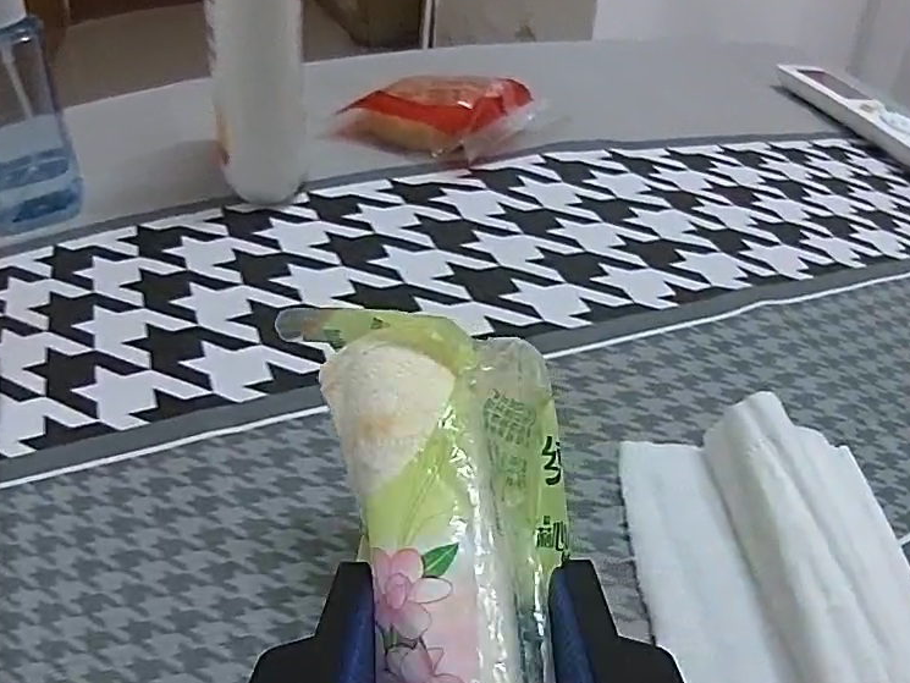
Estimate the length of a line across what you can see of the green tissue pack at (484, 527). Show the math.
True span ≈ 3.7 cm
Edge pixels: (358, 559), (564, 508)
Apparent span = √((564 - 358)² + (559 - 508)²) = 212 px
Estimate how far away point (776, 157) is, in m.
0.365
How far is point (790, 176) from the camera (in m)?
0.348
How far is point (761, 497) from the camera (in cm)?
17.1
